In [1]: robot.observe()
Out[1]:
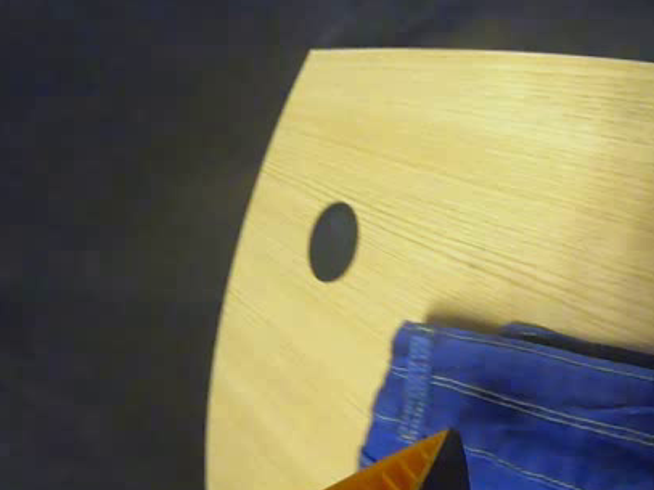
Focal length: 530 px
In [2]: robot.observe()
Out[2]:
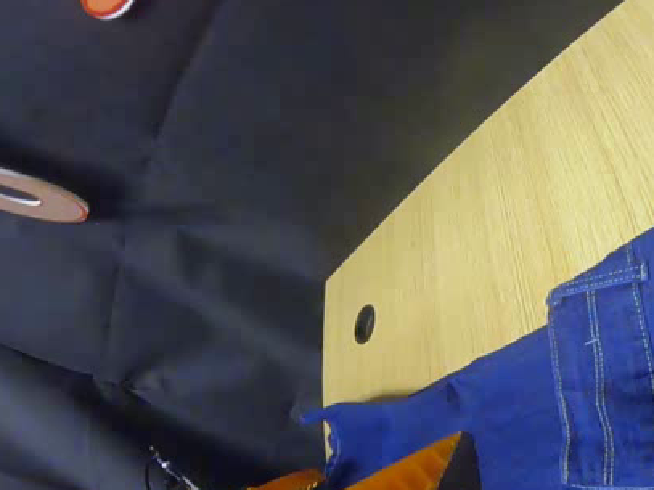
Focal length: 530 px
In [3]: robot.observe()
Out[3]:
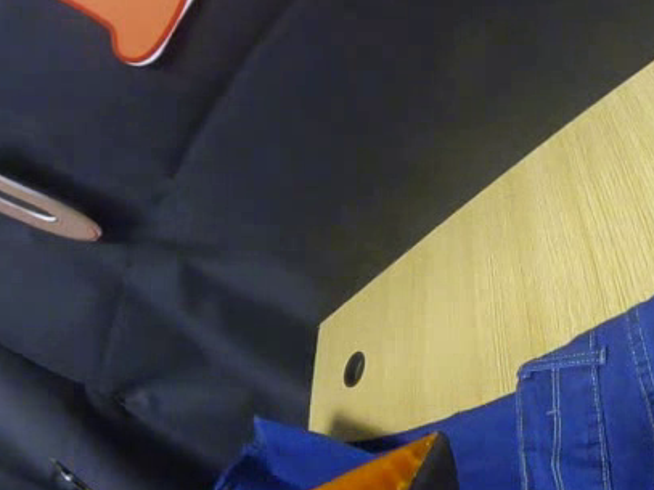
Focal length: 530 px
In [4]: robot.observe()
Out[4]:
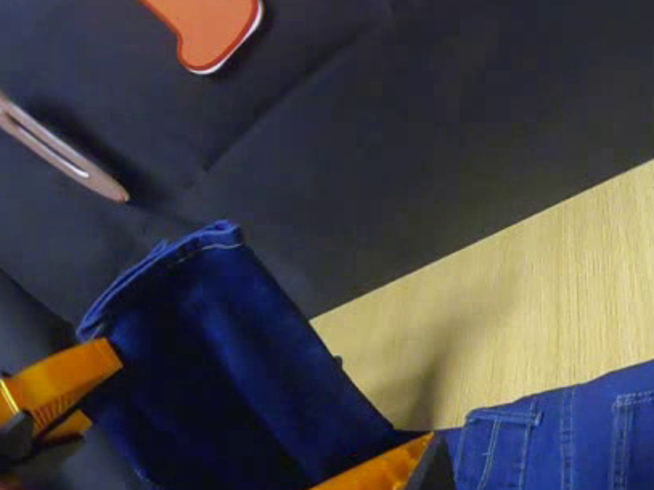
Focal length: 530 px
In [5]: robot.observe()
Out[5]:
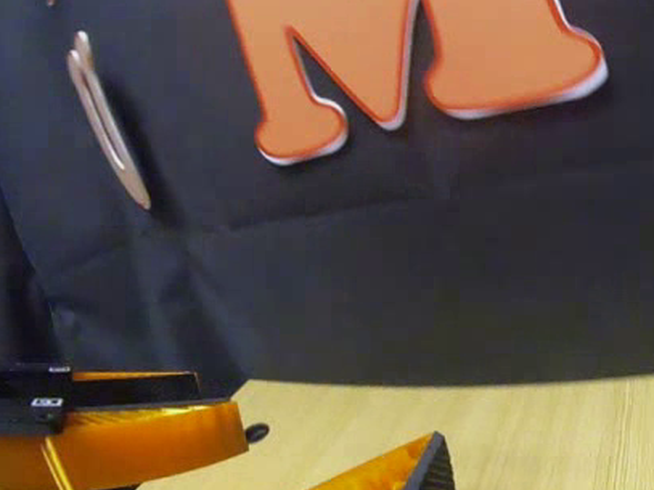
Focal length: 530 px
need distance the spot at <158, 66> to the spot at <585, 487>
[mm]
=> 713 mm
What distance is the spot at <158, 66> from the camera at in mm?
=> 592 mm
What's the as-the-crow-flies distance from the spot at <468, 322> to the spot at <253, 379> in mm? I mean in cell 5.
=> 504 mm
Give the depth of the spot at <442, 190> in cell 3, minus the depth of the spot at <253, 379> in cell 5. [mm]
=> -356 mm
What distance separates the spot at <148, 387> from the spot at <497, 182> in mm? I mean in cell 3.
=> 727 mm
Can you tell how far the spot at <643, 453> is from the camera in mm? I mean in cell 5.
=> 413 mm
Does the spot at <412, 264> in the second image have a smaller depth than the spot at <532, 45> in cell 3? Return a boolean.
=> false
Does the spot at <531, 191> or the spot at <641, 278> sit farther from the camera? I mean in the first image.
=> the spot at <531, 191>
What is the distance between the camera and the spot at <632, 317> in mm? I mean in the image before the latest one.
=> 382 mm
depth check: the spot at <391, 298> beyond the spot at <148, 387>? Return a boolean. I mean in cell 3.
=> false
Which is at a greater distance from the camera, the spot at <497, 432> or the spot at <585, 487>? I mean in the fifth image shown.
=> the spot at <497, 432>
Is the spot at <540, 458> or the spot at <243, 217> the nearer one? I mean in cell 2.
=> the spot at <540, 458>
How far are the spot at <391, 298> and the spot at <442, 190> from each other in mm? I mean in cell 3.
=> 189 mm
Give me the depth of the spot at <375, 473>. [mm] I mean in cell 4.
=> 129 mm
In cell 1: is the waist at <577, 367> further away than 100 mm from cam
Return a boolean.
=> true
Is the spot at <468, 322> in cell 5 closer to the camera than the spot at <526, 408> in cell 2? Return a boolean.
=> false
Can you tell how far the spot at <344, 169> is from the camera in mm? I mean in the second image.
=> 592 mm
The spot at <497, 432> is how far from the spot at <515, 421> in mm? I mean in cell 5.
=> 28 mm
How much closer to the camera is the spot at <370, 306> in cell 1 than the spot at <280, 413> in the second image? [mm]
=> 664 mm
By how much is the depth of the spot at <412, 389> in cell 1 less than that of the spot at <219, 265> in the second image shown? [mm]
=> 540 mm
